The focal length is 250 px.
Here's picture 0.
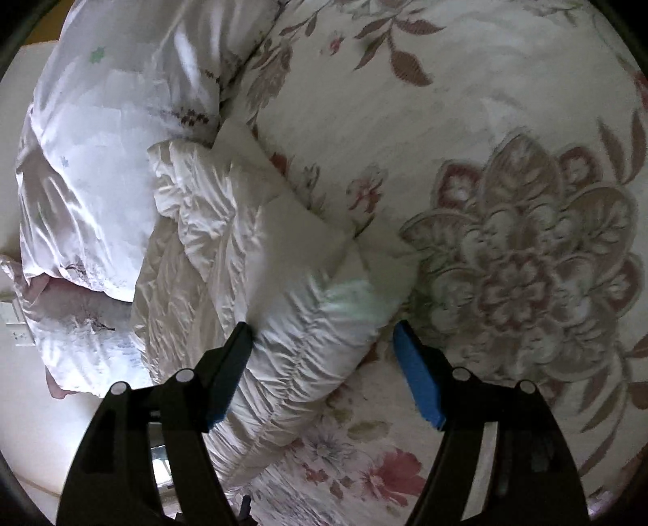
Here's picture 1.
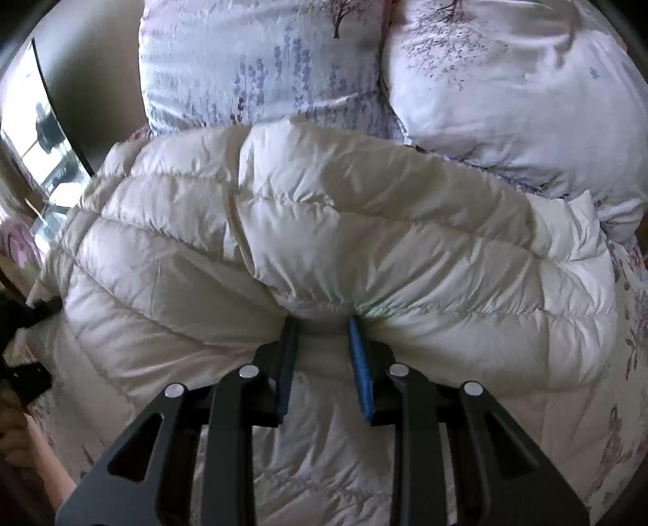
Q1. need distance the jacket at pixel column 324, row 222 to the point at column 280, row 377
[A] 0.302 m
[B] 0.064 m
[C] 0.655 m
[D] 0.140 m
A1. B

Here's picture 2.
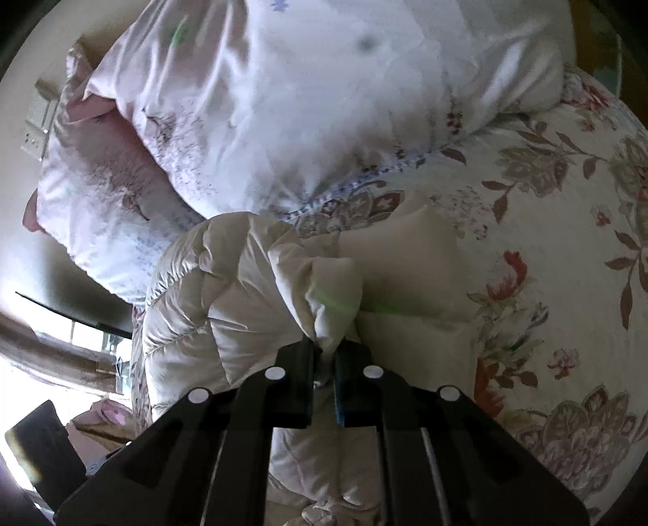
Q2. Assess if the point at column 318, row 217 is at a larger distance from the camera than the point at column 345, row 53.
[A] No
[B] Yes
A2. B

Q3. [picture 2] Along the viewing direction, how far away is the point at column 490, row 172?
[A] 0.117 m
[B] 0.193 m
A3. B

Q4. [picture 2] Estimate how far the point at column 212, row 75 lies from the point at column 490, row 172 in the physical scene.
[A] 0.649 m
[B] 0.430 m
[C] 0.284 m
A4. C

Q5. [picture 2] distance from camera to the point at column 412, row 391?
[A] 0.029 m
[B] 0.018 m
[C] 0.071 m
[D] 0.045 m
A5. C

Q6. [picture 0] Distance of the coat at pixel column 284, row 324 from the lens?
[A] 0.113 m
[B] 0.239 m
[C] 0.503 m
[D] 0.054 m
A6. A

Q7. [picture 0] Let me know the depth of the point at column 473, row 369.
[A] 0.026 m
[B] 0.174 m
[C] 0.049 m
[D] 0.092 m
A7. D

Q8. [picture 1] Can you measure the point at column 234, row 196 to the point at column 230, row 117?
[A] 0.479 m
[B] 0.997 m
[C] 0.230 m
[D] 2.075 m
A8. C

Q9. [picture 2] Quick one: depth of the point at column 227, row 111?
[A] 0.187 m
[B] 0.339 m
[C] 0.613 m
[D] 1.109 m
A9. A

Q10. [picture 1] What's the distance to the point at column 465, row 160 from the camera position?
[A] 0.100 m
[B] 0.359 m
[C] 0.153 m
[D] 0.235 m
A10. D

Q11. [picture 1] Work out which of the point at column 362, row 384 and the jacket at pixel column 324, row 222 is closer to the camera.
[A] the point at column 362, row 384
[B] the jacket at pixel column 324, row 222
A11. A

